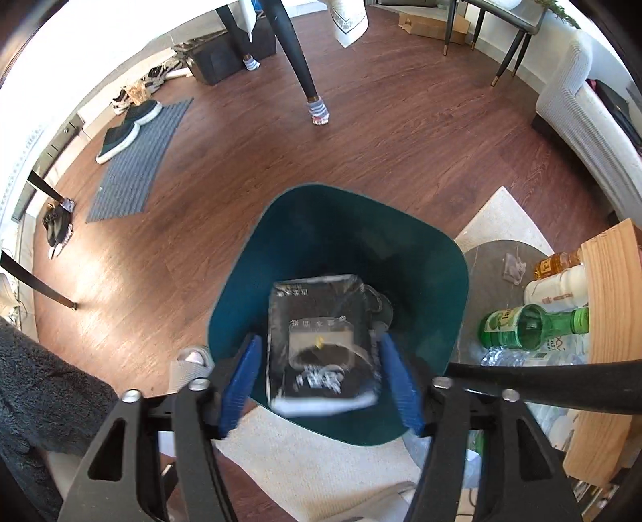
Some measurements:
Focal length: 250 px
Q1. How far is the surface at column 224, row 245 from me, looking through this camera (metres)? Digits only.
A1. 0.549

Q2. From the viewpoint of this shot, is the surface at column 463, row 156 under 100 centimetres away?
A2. yep

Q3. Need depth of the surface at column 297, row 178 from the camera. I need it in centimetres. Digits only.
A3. 58.0

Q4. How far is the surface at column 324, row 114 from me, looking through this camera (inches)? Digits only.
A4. 23.5

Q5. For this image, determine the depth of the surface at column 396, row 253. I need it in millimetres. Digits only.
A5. 315

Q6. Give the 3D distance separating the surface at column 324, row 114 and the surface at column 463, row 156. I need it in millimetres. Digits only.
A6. 420

